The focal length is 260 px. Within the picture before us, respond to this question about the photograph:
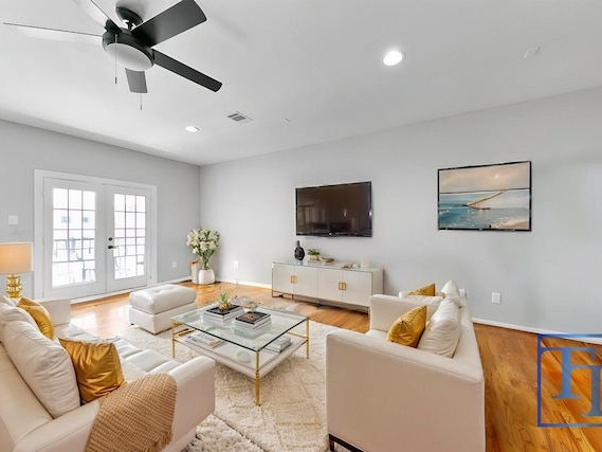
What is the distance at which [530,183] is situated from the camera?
2.79 metres

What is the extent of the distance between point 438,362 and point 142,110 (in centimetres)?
386

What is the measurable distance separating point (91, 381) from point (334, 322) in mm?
2643

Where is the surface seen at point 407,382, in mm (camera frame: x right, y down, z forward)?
(514, 748, 1214)

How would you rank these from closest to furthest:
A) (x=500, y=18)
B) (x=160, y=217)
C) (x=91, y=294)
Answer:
(x=500, y=18), (x=91, y=294), (x=160, y=217)

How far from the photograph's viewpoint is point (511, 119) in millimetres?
2883

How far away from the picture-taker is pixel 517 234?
113 inches

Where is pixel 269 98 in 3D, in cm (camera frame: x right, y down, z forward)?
(-34, -140, 288)

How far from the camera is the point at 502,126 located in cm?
294

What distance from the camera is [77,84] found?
2658 millimetres

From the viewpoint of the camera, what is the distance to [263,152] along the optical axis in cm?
501

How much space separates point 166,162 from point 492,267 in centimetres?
595

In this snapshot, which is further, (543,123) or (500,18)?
(543,123)

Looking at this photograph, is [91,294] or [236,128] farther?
[91,294]

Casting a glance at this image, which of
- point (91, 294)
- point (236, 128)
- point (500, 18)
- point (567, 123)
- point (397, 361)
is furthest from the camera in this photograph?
point (91, 294)

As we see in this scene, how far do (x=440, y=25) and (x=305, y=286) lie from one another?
3.41 metres

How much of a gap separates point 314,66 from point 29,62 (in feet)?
7.99

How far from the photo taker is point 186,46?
206 centimetres

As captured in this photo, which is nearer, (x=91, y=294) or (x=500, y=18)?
(x=500, y=18)

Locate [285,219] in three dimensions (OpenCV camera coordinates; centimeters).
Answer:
(-28, -12, 484)

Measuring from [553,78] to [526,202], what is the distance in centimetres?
124

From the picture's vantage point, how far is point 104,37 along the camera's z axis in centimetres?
163

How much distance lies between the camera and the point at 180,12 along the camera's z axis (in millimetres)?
1427
